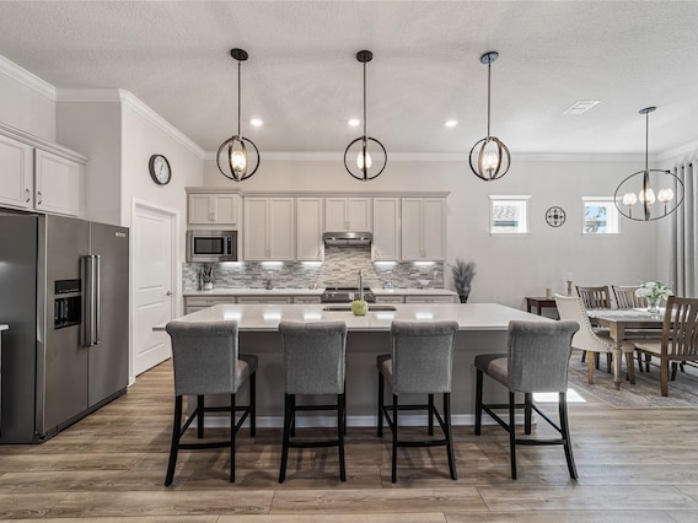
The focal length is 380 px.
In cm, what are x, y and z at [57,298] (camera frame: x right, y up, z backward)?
(-229, -29, -301)

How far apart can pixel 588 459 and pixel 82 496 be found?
3.25 m

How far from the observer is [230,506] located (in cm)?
216

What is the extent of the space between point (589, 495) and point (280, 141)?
5.25m

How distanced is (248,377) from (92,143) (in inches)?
122

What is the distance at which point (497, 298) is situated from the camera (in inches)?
248

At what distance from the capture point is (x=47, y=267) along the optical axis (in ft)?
9.48

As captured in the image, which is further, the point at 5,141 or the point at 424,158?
the point at 424,158

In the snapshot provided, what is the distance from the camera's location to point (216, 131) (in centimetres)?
526

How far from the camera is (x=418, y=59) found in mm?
3312

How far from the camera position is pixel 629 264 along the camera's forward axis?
6.30 meters

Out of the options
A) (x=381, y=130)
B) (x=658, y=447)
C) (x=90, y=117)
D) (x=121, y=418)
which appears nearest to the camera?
(x=658, y=447)

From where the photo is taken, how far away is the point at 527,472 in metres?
2.48

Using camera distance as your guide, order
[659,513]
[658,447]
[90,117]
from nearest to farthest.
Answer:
1. [659,513]
2. [658,447]
3. [90,117]

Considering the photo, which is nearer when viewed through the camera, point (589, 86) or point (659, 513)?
point (659, 513)

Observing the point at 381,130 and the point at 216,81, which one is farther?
the point at 381,130

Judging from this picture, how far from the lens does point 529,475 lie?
2438 millimetres

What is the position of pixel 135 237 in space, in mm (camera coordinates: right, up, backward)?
(-2414, 271, -4333)

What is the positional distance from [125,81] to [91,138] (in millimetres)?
739

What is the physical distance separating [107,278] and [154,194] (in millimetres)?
1504

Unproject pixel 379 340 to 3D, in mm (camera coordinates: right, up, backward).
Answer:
(247, -648, -3105)

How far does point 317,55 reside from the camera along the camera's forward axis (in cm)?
327

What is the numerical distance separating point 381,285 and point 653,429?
379 cm
